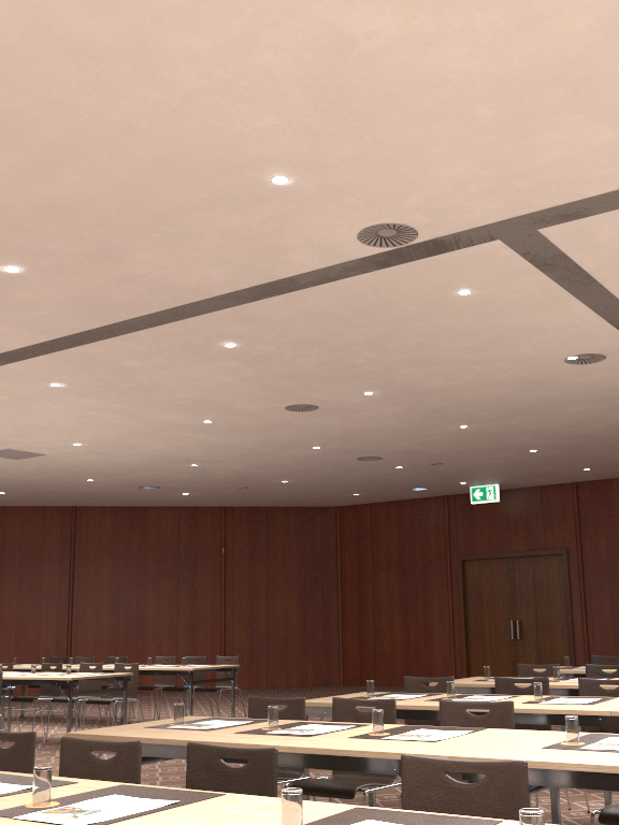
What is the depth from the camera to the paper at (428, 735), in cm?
449.7
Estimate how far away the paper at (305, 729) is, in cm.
485.1
